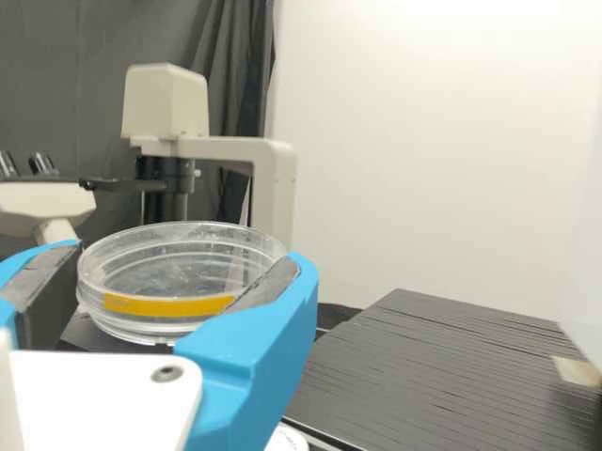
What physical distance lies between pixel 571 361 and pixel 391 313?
0.782 feet

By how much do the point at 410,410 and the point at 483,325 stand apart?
0.311m

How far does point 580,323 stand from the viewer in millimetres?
464

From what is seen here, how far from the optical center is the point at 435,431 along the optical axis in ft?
1.135

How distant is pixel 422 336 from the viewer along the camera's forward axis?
1.859ft

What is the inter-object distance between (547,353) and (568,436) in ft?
0.685

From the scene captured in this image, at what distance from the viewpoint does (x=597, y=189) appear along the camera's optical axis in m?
0.466

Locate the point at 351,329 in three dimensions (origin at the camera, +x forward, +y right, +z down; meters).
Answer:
(0.577, 0.069, 0.142)

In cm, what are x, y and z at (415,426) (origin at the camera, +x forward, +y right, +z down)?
(35.2, 9.5, 16.6)

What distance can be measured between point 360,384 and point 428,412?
0.227 ft

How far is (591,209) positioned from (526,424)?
9.98 inches

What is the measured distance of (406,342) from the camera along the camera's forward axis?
54.3 centimetres

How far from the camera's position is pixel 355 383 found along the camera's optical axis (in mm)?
420

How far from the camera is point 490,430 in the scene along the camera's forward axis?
35.3cm

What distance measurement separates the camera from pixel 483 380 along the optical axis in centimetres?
44.9

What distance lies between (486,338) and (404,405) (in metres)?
0.250

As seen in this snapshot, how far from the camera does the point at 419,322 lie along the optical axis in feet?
2.049

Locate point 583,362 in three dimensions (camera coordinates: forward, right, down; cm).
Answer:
(51.6, 34.4, 16.7)
